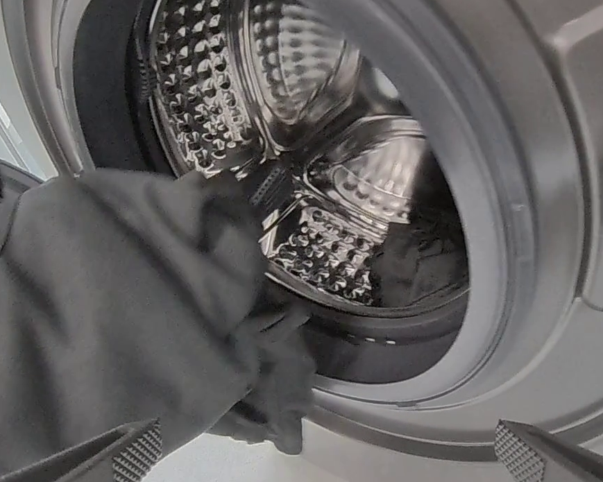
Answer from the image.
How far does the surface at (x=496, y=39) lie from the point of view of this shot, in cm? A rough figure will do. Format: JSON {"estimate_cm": 7}
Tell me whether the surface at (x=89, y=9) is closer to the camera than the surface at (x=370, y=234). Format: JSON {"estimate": true}
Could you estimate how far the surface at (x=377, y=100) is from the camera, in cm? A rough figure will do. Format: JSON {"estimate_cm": 41}
